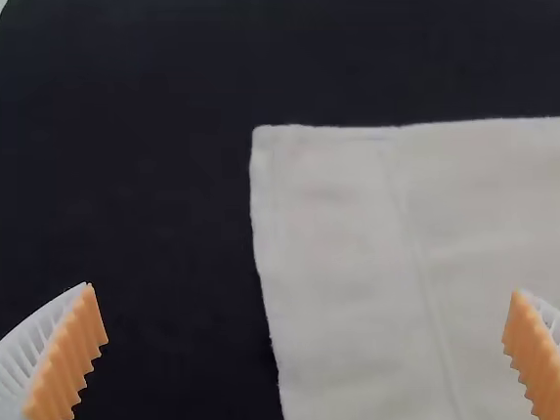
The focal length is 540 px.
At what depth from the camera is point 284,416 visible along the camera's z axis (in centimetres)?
24.0

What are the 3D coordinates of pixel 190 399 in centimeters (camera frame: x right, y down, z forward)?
(-4.4, 9.1, 24.3)

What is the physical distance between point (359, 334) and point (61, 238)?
175 mm

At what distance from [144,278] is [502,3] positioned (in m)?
0.409

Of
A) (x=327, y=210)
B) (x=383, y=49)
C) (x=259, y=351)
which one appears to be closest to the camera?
(x=259, y=351)

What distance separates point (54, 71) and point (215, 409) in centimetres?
27.8

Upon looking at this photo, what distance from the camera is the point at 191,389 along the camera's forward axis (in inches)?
9.67

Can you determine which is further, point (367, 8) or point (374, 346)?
point (367, 8)

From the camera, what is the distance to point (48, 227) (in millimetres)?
292

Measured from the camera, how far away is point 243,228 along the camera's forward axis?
29.8cm

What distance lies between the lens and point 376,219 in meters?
0.304

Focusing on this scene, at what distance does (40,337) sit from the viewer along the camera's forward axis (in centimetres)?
10.4

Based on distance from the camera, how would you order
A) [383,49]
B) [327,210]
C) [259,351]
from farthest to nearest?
[383,49]
[327,210]
[259,351]

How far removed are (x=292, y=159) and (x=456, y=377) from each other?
160 millimetres

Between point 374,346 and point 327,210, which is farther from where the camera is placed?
point 327,210

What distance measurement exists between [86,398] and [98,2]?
0.338 metres

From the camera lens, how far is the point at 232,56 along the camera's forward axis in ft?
1.238

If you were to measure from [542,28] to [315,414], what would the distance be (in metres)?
0.403

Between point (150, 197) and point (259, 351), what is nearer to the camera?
point (259, 351)

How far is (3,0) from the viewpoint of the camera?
43.4cm

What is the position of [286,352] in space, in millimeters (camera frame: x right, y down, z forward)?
(3, 70, 258)

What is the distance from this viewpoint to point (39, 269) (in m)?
0.276

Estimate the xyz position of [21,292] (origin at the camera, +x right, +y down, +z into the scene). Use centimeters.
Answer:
(-14.7, 4.6, 26.7)
